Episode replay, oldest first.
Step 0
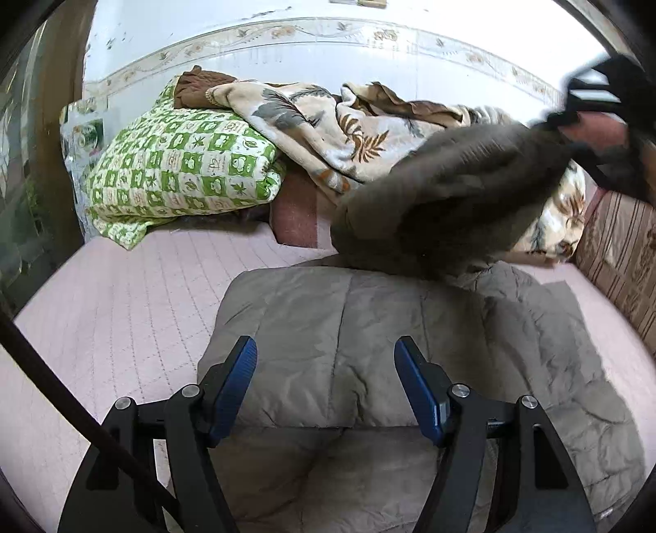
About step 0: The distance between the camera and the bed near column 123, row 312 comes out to 277 millimetres.
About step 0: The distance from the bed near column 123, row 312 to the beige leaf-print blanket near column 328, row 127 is 464 millimetres.
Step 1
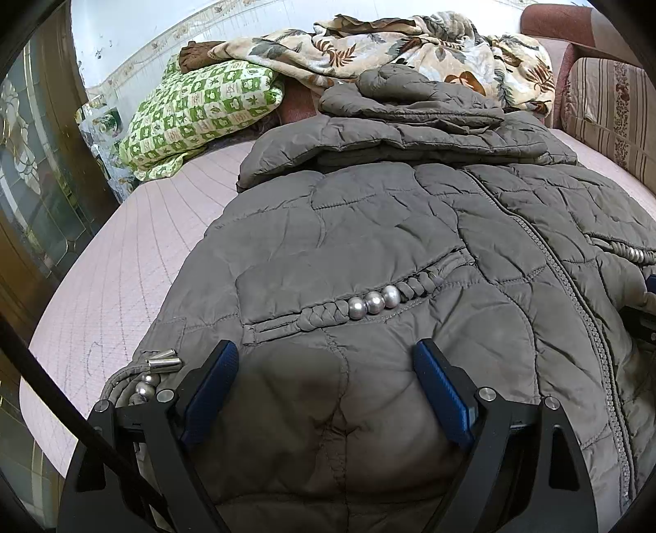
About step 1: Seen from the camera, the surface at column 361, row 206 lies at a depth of 187 millimetres.
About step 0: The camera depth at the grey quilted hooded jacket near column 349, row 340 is 191 millimetres.
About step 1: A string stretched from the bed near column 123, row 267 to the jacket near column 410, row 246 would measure 357 millimetres.
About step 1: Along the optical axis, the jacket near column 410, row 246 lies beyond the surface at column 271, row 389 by 47 millimetres.
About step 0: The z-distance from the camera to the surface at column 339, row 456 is 147 millimetres.
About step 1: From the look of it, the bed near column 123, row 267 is 269 millimetres from the camera.
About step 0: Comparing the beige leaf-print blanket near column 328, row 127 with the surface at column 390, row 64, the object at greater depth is the surface at column 390, row 64.
